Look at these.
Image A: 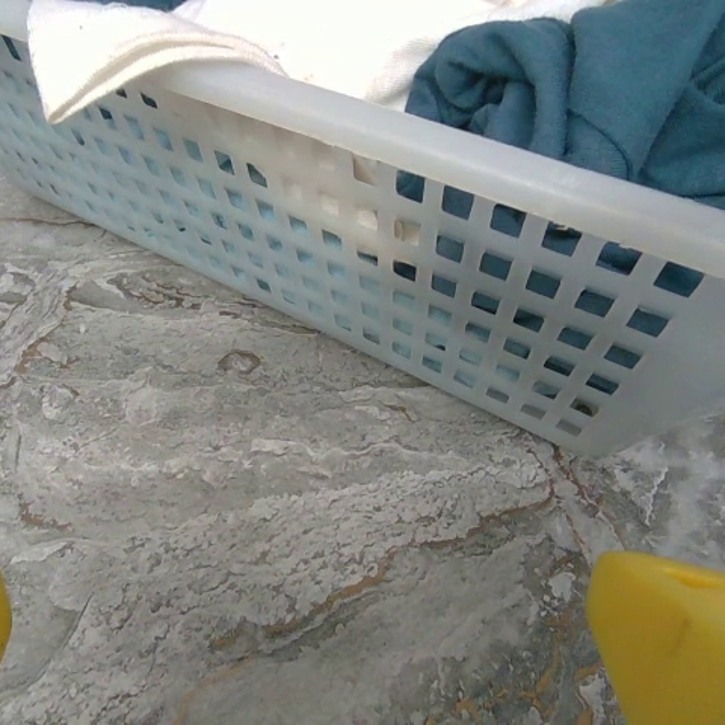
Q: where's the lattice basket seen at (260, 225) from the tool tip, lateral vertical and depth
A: 0.010 m to the left; 0.036 m up; 0.099 m forward
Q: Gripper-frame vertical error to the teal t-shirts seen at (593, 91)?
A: 0.071 m up
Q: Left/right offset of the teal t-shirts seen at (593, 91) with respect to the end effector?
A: 0.063 m to the right
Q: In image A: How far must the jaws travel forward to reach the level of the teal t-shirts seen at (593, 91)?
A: 0.068 m
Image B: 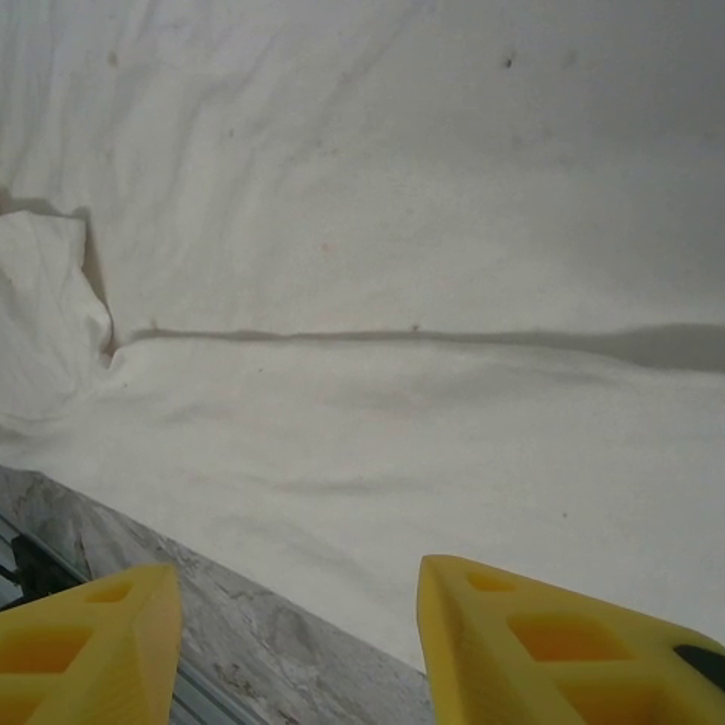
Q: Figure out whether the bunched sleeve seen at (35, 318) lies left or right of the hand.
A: left
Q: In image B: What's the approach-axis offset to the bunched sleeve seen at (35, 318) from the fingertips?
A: 0.291 m
